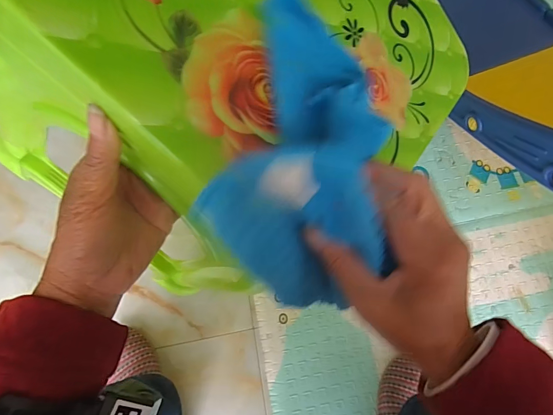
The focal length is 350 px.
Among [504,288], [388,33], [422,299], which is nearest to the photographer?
[422,299]

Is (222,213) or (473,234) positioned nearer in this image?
(222,213)

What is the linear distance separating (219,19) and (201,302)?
0.575m

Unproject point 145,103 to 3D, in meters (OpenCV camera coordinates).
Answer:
(-0.068, -0.054, 0.193)

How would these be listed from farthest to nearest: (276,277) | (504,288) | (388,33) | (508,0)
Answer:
(508,0) > (504,288) > (388,33) > (276,277)

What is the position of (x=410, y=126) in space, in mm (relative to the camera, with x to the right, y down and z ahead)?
(109, -65, 280)

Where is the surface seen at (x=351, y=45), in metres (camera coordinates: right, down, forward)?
(0.055, -0.119, 0.257)

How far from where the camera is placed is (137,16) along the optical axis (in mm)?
195

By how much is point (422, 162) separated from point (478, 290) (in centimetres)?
28.3

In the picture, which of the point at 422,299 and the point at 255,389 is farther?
the point at 255,389

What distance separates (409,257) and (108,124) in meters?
0.185

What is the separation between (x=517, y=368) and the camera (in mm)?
182

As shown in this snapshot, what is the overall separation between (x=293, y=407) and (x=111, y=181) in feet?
1.816

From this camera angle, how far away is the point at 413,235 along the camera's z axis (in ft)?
0.615

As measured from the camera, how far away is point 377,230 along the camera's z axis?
0.190 m

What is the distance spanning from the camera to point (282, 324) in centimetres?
66.6

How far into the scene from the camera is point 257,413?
63.5cm

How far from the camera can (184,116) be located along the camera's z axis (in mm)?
203

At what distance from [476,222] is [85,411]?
69.9 centimetres

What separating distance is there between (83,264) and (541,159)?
0.628 meters

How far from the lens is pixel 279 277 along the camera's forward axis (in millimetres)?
212

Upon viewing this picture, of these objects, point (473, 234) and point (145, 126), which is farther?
point (473, 234)

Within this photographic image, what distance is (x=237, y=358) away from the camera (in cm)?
66.8
